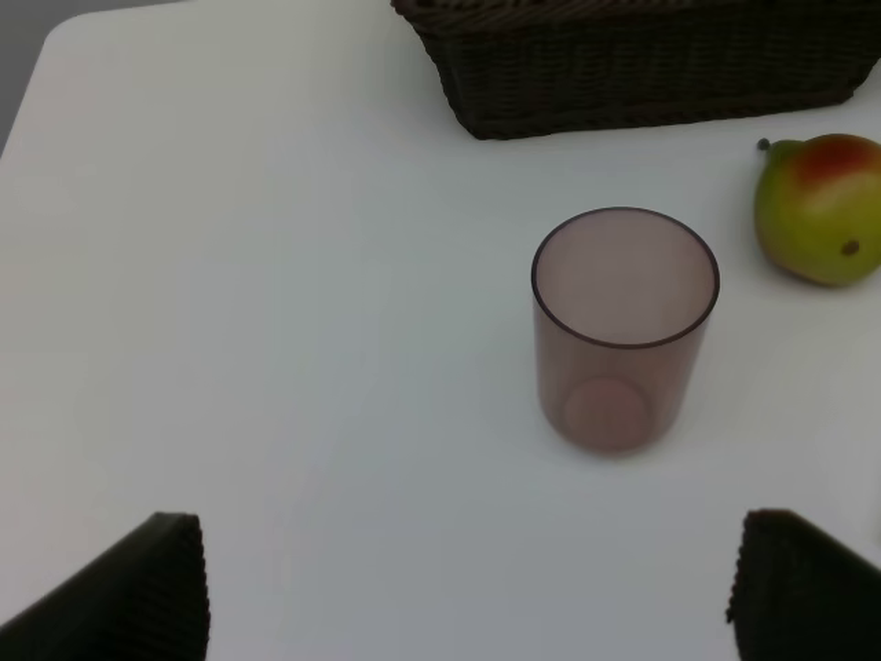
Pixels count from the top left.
Prompt: One statement says the mango is right of the image centre; another says it is left. Which should be accepted, the second or the first?
Response: The first

Prompt: Scanning the image column by column from left to right, which do you reach first, the mauve cup or the mango?
Response: The mauve cup

Prompt: If the robot turned its wrist camera as little as possible so that the mauve cup ended up dead centre, would it turn right or left?
Response: Right

